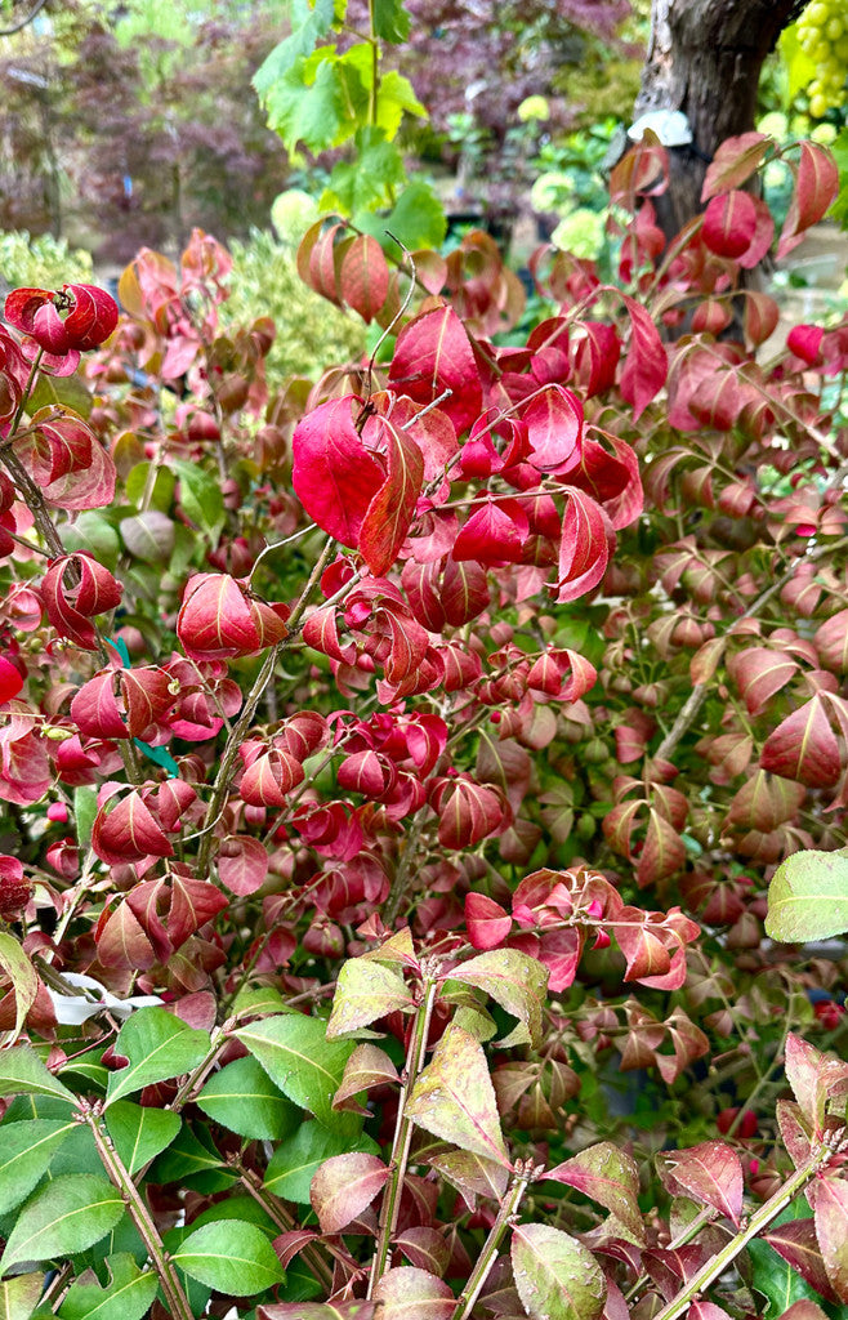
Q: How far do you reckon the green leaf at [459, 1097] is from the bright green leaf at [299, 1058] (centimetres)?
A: 9.0 cm
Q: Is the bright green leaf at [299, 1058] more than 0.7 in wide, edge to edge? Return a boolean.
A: true
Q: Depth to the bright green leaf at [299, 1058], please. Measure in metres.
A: 0.490 m
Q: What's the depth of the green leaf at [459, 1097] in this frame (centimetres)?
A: 42.1 cm
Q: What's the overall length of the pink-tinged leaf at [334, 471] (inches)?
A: 1.7 in
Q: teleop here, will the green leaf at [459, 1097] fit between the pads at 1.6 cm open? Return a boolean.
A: false
